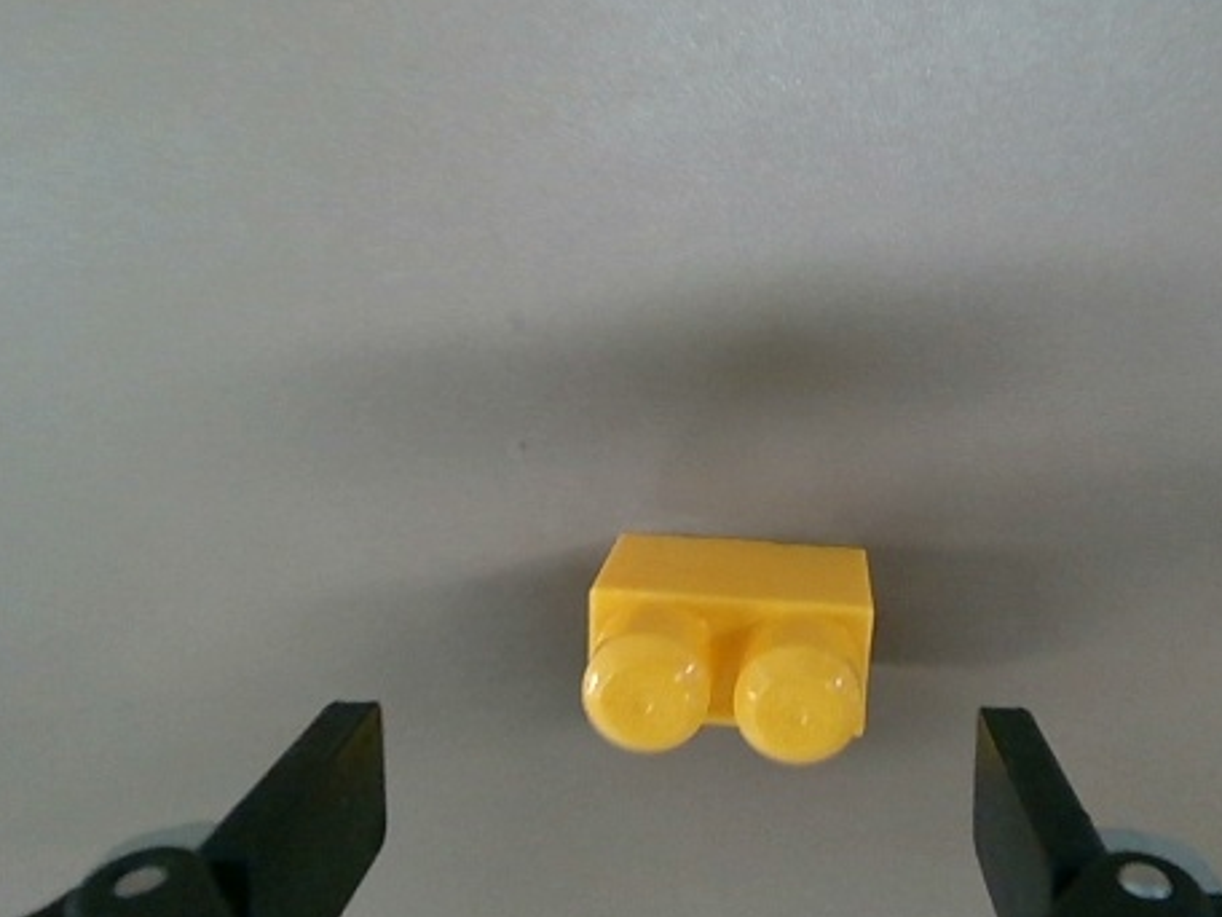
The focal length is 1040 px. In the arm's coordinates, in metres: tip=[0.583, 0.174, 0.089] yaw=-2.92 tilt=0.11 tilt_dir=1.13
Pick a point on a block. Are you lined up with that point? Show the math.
Block: pixel (732, 639)
Going straight down, the gripper lands at: (733, 520)
Gap right in the image ≈ 0.002 m
Gap up in the image ≈ -0.017 m
Image right, in the arm's axes = (cos(yaw), sin(yaw)) = (cos(-2.92), sin(-2.92)) = (-0.976, -0.220)
Image up, in the arm's axes = (-sin(yaw), cos(yaw)) = (0.220, -0.976)
Move = gap right × image right + gap up × image up = 0.002 × (-0.976, -0.220) + (-0.017) × (0.220, -0.976) = (-0.006, 0.016) m
Goal = tip + move = (0.583, 0.174) + (-0.006, 0.016) = (0.577, 0.190) m
Length of the move = √((-0.006)² + 0.016²) = 0.017 m
Lined up (within 0.02 m)? 0.017 < 0.02, so yes
